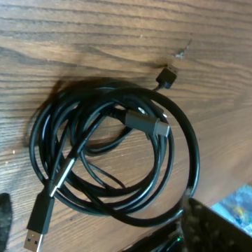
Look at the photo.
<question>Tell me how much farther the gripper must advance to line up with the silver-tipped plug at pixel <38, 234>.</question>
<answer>3.6 cm</answer>
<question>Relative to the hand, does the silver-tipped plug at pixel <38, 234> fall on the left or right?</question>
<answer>Left</answer>
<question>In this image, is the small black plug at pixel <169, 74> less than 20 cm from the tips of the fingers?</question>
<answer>Yes</answer>
